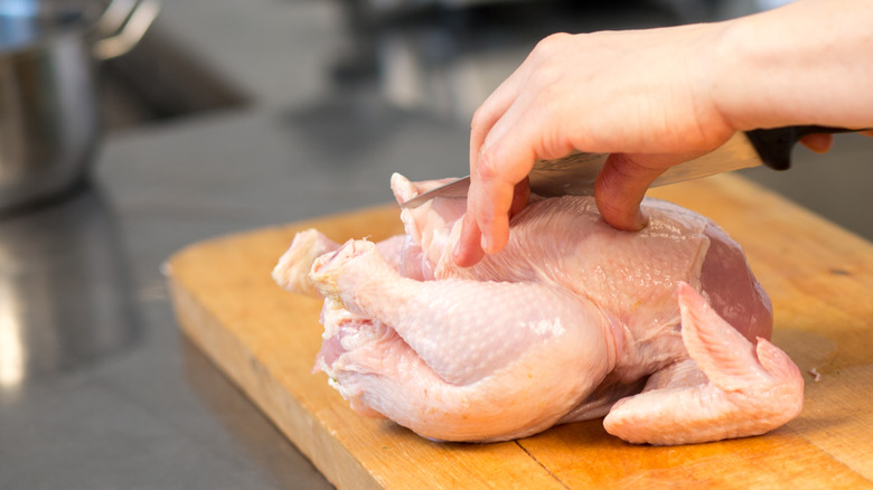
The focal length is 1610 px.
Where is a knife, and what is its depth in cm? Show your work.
Position in the image: (703, 166)
Edge pixels: (401, 206), (847, 129)
Span in the image = sqrt((847 - 401)^2 + (206 - 129)^2) = 453 px
Actual span ≈ 25.0 cm
Depth = focal length * actual span / span in the image = 1610 * 25.0 / 453 = 88.9 cm
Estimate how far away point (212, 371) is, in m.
1.067
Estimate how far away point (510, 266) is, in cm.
90.7
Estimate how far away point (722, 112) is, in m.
0.789
